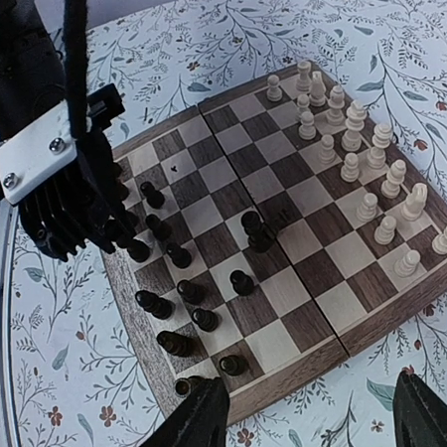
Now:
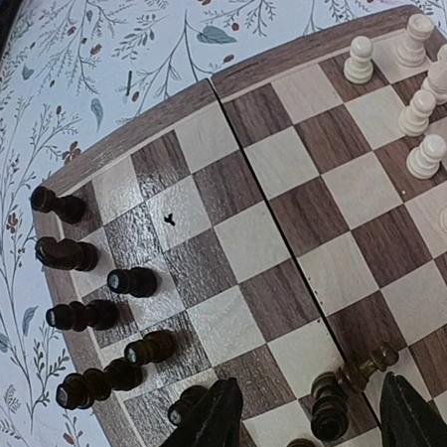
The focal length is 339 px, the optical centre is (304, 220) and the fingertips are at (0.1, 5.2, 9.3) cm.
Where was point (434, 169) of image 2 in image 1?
[312, 132]
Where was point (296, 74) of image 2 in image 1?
[242, 99]
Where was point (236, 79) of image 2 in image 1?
[211, 104]
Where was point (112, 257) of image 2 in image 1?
[138, 191]
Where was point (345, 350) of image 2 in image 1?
[266, 219]
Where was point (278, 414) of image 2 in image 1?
[230, 261]
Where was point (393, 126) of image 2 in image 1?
[292, 118]
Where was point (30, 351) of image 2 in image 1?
[61, 274]
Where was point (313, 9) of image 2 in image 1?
[255, 69]
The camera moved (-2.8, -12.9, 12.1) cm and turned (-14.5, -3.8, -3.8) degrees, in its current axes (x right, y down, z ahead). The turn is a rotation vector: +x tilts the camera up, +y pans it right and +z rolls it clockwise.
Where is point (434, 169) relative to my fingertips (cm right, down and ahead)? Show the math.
Match in image 1: (312, 132)
Lens distortion: small
Corrected for the turn = (312, 132) rotated by (14.5, 3.8, 3.8) degrees = (346, 33)
Shift in y = 33 − 169 = -136 px
Pixels from centre = 33 − 220 = -187 px
Depth = (focal length × move down − pixels from centre × move ahead) / shift = (339 × (-12.9) − (-187) × 12.1) / (-136) = (-4373.1 − (-2262.7)) / (-136) = -2110.4 / (-136) = 15.5 cm
Right of the camera ≈ 6.3 cm
Down from the camera ≈ -2.5 cm
Offset = (right, down, depth) − fingertips = (6.3, -2.5, 15.5) − (0.1, 5.2, 9.3) = (6.2, -7.7, 6.2) cm
Would closing now pinch that exact spot? no
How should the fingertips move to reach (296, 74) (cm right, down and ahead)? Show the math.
Match in image 1: (242, 99)
Lens distortion: noticeable, but triangulation still works here
Corrected for the turn = (242, 99) rotated by (14.5, 3.8, 3.8) degrees = (270, -12)
Shift in y = -12 − 74 = -86 px
Pixels from centre = -12 − 220 = -232 px
Depth = (focal length × move down − pixels from centre × move ahead) / shift = (339 × (-12.9) − (-232) × 12.1) / (-86) = (-4373.1 − (-2807.2)) / (-86) = -1565.9 / (-86) = 18.2 cm
Right of the camera ≈ -0.5 cm
Down from the camera ≈ -8.3 cm
Offset = (right, down, depth) − fingertips = (-0.5, -8.3, 18.2) − (0.1, 5.2, 9.3) = (-0.6, -13.5, 8.9) cm
Would closing now pinch that exact spot? no
